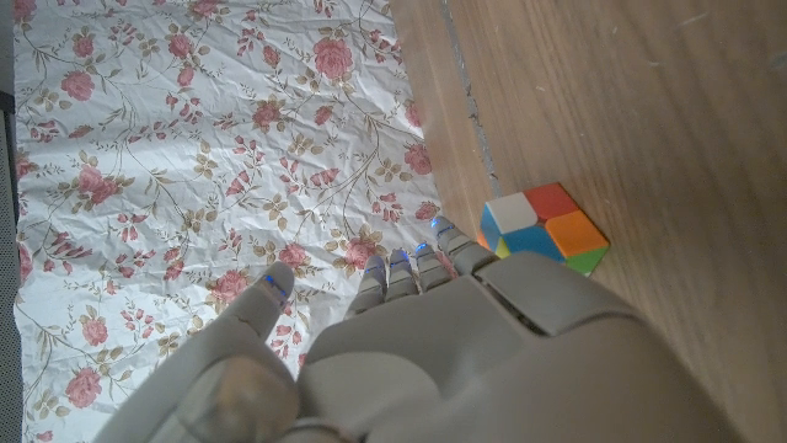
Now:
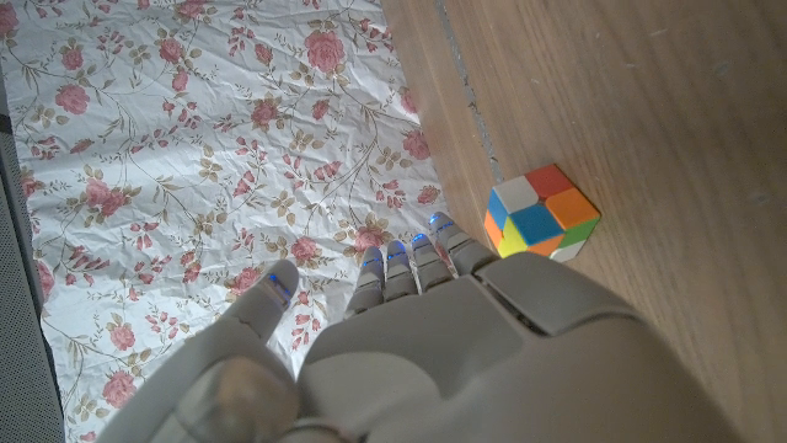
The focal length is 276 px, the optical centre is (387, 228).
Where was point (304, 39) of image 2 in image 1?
[313, 45]
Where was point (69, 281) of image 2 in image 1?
[47, 267]
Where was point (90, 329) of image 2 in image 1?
[62, 319]
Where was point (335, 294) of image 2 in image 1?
[320, 307]
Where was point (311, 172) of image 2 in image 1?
[308, 178]
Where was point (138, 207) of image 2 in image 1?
[128, 197]
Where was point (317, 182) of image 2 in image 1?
[313, 188]
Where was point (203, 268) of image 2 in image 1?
[186, 267]
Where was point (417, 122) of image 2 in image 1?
[420, 136]
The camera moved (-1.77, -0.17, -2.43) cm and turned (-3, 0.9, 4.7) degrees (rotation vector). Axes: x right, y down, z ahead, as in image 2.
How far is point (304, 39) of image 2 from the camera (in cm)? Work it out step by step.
Match in image 1: (313, 45)
Lens distortion: small, but non-square pixels can throw off triangulation
Depth ≈ 57.6 cm
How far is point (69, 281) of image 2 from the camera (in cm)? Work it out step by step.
Match in image 1: (47, 267)
Lens distortion: small
Corrected for the turn = (47, 267) rotated by (3, -0.9, -4.7) degrees = (43, 281)
Parallax in x = 43 - 69 = -26 px
Pixels from centre = 43 - 387 = -344 px
Depth = (focal length · move right - pixels from centre · move ahead) / parallax = (276 · (-1.77) - (-344) · (-2.43)) / (-26) = (-488.52 - 835.92) / (-26) = -1324.44 / (-26) = 50.9 cm
